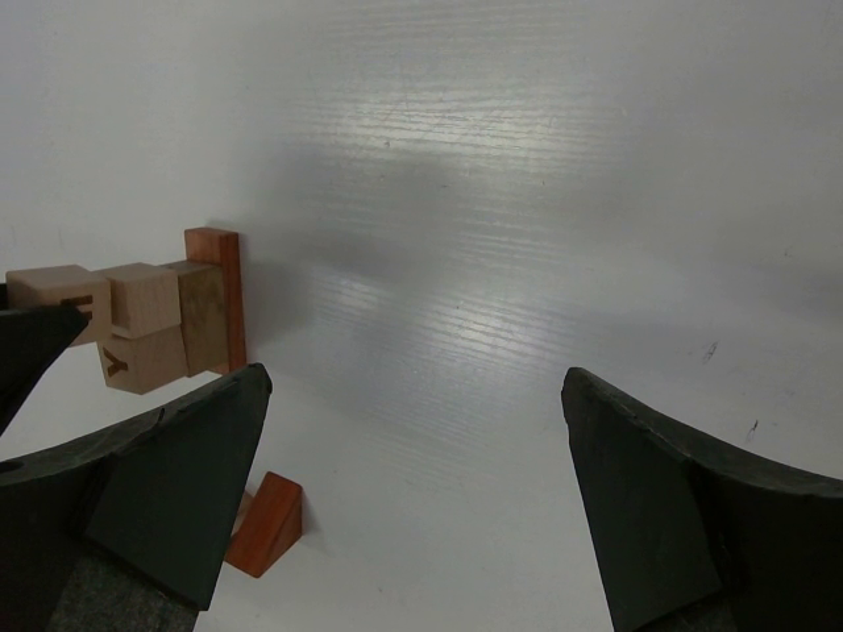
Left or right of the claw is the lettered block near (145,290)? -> left
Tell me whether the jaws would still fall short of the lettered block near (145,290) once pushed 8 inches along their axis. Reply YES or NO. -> NO
